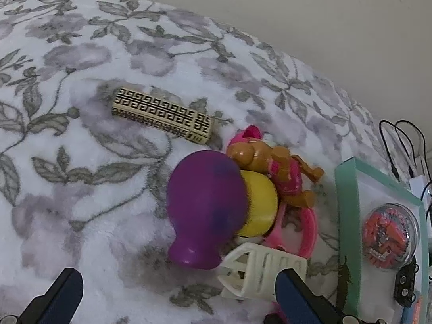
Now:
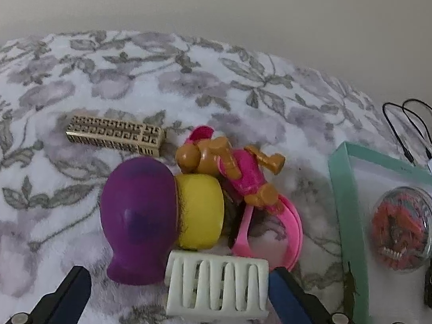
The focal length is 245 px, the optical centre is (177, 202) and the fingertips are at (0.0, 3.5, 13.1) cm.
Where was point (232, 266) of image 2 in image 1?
[271, 256]
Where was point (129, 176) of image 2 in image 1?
[204, 168]
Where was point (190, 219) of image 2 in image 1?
[253, 214]
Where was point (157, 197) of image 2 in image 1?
[231, 193]
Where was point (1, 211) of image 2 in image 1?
[31, 183]
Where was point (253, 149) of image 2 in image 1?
[297, 157]
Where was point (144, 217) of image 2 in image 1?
[221, 209]
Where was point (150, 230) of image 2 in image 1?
[224, 221]
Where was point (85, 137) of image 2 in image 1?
[132, 113]
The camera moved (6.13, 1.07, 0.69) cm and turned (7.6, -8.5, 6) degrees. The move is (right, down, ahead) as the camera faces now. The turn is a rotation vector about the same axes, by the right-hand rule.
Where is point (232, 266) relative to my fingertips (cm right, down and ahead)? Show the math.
In image 1: (271, 256)
Lens distortion: too large to triangulate
Estimated depth ≈ 11.2 cm
Right of the camera = (x − centre x) × depth ÷ focal length = (232 − 177) × 11.2 ÷ 245 = 2.5 cm
Down from the camera = (y − centre y) × depth ÷ focal length = (266 − 202) × 11.2 ÷ 245 = 2.9 cm
Offset = (right, down, depth) − fingertips = (2.5, 2.9, 11.2) − (0.0, 3.5, 13.1) = (2.5, -0.6, -1.9) cm
Between the fingers? maybe
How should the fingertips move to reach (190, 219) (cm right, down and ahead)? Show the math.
In image 1: (253, 214)
Lens distortion: small
Without the rotation = (253, 214) rotated by (-7.6, 8.5, -6) degrees = (299, 238)
Parallax in x = 299 − 190 = 109 px
Pixels from centre = 299 − 177 = 122 px
Depth = (focal length × move right − pixels from centre × move ahead) ÷ parallax = (245 × 6.13 − 122 × 0.69) ÷ 109 = (1501.85 − 84.18) ÷ 109 = 1417.67 ÷ 109 = 13.0 cm
Right of the camera = (x − centre x) × depth ÷ focal length = (190 − 177) × 13.0 ÷ 245 = 0.7 cm
Down from the camera = (y − centre y) × depth ÷ focal length = (219 − 202) × 13.0 ÷ 245 = 0.9 cm
Offset = (right, down, depth) − fingertips = (0.7, 0.9, 13.0) − (0.0, 3.5, 13.1) = (0.7, -2.6, -0.1) cm
Between the fingers? no
